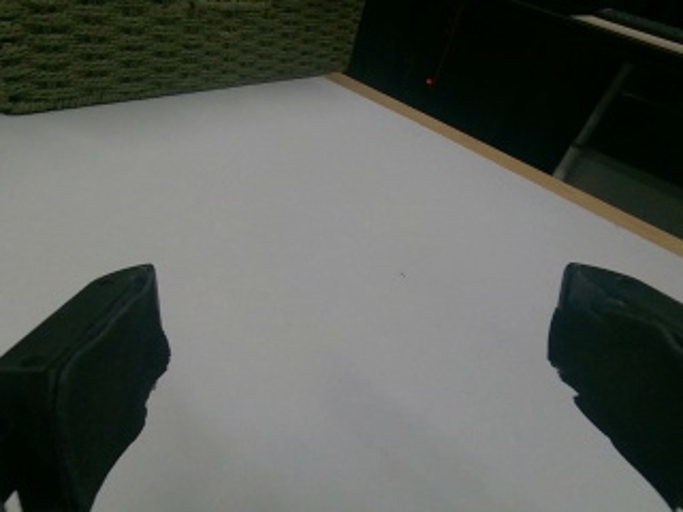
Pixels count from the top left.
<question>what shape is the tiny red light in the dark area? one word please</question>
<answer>round</answer>
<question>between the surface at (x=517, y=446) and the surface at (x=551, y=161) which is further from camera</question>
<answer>The surface at (x=551, y=161)</answer>
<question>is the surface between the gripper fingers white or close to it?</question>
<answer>yes, it's a pale white or light grey surface.</answer>
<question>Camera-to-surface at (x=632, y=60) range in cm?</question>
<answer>96.4 centimetres</answer>
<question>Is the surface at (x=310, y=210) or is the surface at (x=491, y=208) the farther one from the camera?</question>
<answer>The surface at (x=491, y=208)</answer>
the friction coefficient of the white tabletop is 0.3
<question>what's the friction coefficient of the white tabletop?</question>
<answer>it's 0.3</answer>
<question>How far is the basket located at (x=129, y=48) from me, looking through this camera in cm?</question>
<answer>33.1 centimetres</answer>
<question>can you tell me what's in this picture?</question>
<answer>two dark gripper fingers are held open over a mostly bare white surface, with a greenish-brown woven object at the upper left and a dark area at the upper right.</answer>
